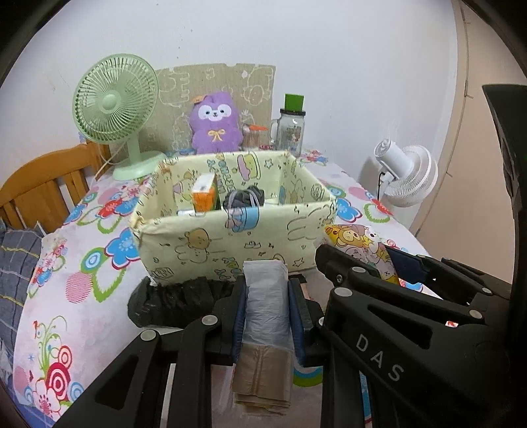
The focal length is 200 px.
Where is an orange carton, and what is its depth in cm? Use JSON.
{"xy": [204, 194], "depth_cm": 22.1}
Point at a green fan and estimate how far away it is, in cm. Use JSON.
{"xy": [115, 109], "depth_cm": 27.6}
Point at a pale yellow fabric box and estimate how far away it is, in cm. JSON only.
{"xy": [204, 244], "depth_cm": 16.8}
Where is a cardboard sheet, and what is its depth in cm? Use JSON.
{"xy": [250, 86], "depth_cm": 51.4}
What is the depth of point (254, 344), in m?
0.087
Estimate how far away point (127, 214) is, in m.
0.311
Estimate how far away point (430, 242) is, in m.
0.991
